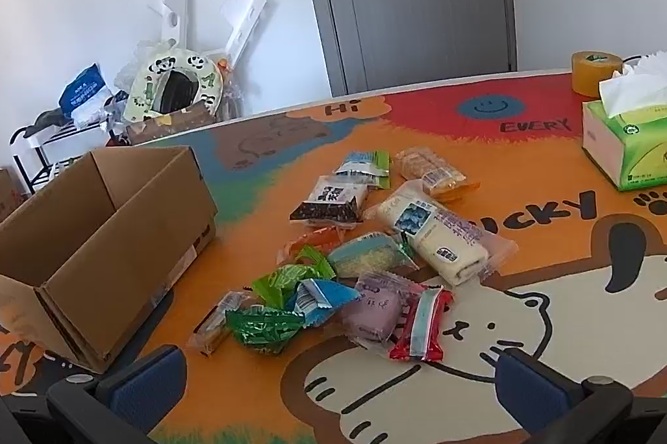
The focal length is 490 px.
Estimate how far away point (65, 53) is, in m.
1.931
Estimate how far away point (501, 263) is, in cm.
37.0
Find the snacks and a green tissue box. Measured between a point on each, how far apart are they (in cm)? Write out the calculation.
Snacks: pixel (363, 260), depth ≈ 37.1 cm
Green tissue box: pixel (649, 143), depth ≈ 37.9 cm
Gap in the image plane ≈ 28.9 cm
Depth gap = 37.9 - 37.1 = 0.8 cm
Distance = sqrt(gap in the image plane^2 + depth gap^2) = sqrt(28.9^2 + 0.8^2) = 28.9 cm
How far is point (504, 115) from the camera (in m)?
0.589
